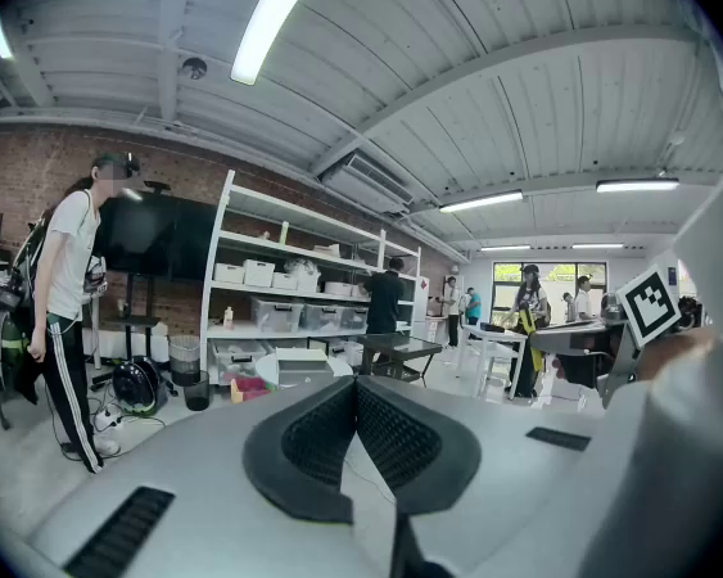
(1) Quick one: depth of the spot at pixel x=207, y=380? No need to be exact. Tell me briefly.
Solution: Approximately 1.2 m.
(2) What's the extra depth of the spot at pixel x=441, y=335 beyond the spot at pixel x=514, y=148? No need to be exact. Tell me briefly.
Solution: Estimated 2.7 m.
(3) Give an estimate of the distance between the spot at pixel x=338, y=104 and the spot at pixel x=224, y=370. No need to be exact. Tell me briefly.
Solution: I'd say 2.7 m.
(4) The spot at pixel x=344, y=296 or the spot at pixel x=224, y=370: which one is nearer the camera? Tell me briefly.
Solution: Pretty sure it's the spot at pixel x=224, y=370.
